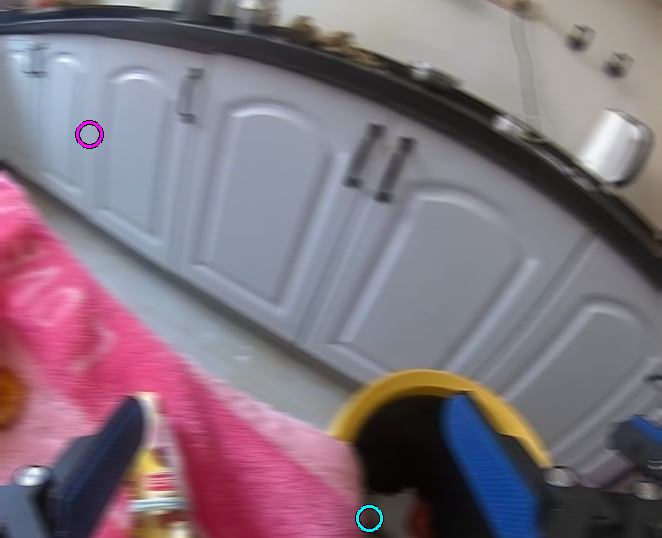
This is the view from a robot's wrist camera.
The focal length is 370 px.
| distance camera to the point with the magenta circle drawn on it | 84.5 centimeters |
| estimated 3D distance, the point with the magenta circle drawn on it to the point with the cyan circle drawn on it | 113.0 centimeters |
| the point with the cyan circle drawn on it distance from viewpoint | 37.7 centimeters |
